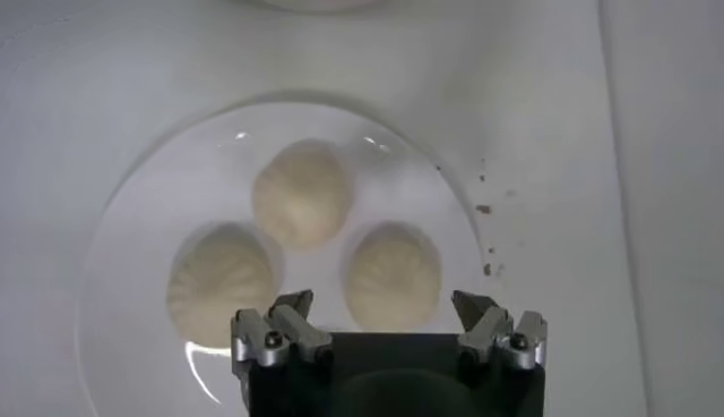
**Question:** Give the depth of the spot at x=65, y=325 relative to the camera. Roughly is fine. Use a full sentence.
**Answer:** The z-distance from the camera to the spot at x=65, y=325 is 0.28 meters.

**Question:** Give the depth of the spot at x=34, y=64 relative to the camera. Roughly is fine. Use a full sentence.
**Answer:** The z-distance from the camera to the spot at x=34, y=64 is 0.29 meters.

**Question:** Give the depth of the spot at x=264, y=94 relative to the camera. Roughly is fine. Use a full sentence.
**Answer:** The z-distance from the camera to the spot at x=264, y=94 is 0.31 meters.

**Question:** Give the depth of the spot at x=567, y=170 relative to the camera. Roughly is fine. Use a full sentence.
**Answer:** The z-distance from the camera to the spot at x=567, y=170 is 0.34 meters.

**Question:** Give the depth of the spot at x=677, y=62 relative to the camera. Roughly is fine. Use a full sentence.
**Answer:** The z-distance from the camera to the spot at x=677, y=62 is 0.35 meters.

